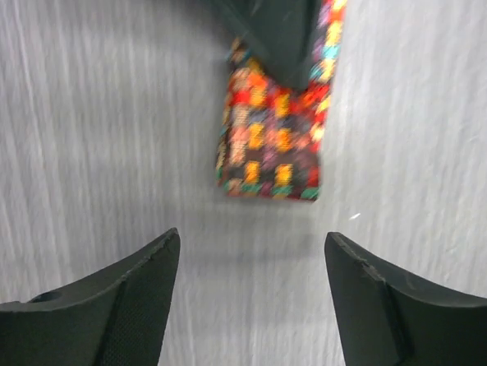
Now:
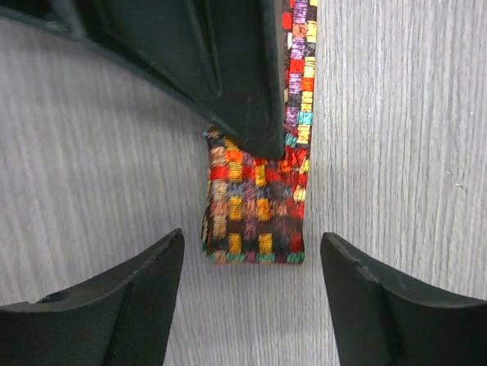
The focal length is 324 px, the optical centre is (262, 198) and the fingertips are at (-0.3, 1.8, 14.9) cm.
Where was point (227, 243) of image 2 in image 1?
[243, 171]
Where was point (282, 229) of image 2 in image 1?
[301, 162]
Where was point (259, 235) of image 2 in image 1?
[276, 167]
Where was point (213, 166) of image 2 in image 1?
[235, 90]
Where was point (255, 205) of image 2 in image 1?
[276, 134]
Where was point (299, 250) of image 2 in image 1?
[315, 185]
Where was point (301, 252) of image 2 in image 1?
[317, 187]
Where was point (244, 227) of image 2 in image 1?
[263, 156]
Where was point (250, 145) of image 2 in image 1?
[278, 70]
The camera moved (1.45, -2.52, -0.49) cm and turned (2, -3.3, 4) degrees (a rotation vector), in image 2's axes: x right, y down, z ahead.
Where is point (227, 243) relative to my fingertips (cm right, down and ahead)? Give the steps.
In image 1: (243, 171)
Lens distortion: small
Corrected for the turn = (243, 171) rotated by (-2, 3.3, -4) degrees = (260, 183)
Shift in y = 183 - 243 = -60 px
Pixels from centre = 183 - 198 = -15 px
Depth = (focal length × move down - pixels from centre × move ahead) / shift = (324 × (-2.52) - (-15) × (-0.49)) / (-60) = (-816.48 - 7.35) / (-60) = -823.83 / (-60) = 13.7 cm
Right of the camera = (x - centre x) × depth / focal length = (227 - 262) × 13.7 / 324 = -1.5 cm
Down from the camera = (y - centre y) × depth / focal length = (243 - 198) × 13.7 / 324 = 1.9 cm
Offset = (right, down, depth) - fingertips = (-1.5, 1.9, 13.7) - (-0.3, 1.8, 14.9) = (-1.2, 0.1, -1.2) cm
Would the fingertips close on that exact spot? yes
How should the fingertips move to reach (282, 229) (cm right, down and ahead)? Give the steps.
In image 1: (301, 162)
Lens distortion: small
Corrected for the turn = (301, 162) rotated by (-2, 3.3, -4) degrees = (318, 170)
Shift in y = 170 - 229 = -59 px
Pixels from centre = 170 - 198 = -28 px
Depth = (focal length × move down - pixels from centre × move ahead) / shift = (324 × (-2.52) - (-28) × (-0.49)) / (-59) = (-816.48 - 13.72) / (-59) = -830.2 / (-59) = 14.1 cm
Right of the camera = (x - centre x) × depth / focal length = (282 - 262) × 14.1 / 324 = 0.9 cm
Down from the camera = (y - centre y) × depth / focal length = (229 - 198) × 14.1 / 324 = 1.3 cm
Offset = (right, down, depth) - fingertips = (0.9, 1.3, 14.1) - (-0.3, 1.8, 14.9) = (1.2, -0.5, -0.8) cm
Would the fingertips close on that exact spot? yes
